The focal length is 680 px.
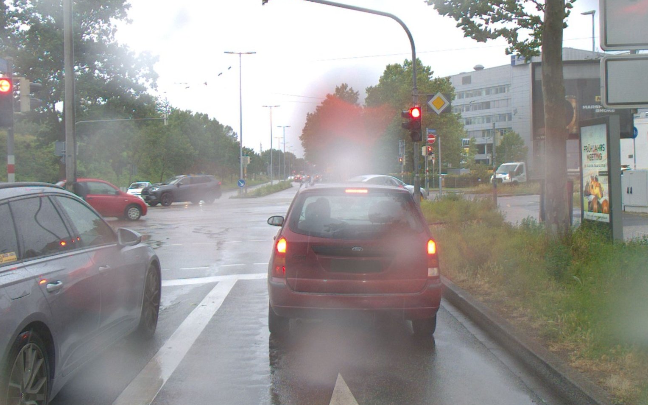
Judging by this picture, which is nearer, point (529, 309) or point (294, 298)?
point (294, 298)

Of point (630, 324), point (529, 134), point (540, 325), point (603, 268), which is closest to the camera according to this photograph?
point (630, 324)

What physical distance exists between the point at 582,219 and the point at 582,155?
627 mm

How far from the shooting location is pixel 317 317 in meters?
6.04

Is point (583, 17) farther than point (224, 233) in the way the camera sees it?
Yes

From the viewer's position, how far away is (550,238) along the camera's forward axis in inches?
412

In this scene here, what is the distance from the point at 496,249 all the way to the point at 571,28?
4747 millimetres

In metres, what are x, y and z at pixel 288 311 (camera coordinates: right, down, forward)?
(-0.31, 0.91, 6.01)

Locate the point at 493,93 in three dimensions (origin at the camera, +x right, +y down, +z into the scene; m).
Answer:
(1.77, -1.08, 7.11)

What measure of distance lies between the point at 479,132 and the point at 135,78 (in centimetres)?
6325

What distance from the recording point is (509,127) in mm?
7127

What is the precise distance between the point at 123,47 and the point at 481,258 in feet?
193

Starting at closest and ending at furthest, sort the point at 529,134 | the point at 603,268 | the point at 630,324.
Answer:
the point at 630,324 → the point at 529,134 → the point at 603,268

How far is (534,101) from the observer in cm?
704

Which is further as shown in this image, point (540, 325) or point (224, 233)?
point (540, 325)

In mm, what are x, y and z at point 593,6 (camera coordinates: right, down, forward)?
(2727, -1890, 6838)

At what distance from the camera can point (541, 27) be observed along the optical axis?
7.00 meters

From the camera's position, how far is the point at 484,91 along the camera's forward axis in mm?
7209

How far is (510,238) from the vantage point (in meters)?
12.2

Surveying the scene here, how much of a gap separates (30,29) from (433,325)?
216 feet

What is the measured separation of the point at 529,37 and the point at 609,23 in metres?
0.76

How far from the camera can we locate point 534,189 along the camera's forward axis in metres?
7.04

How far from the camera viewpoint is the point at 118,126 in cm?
5851
